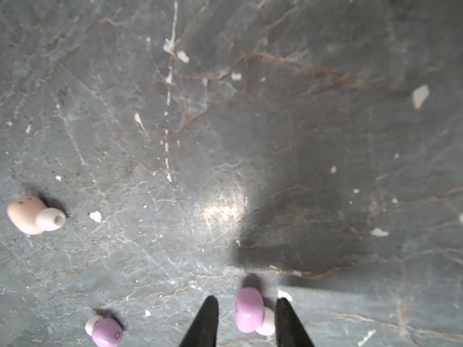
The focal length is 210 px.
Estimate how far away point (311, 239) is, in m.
0.093
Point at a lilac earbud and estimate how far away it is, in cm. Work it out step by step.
Pixel: (248, 299)
Opposite edges: (235, 310), (264, 310)
Size in pixels = 264 - 235 = 29 px
Physical size ≈ 1.4 cm
Distance = focal length × physical size / size in pixels = 210 × 1.4 / 29 = 10.1 cm
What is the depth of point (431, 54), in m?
0.061
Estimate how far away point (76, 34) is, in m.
0.083
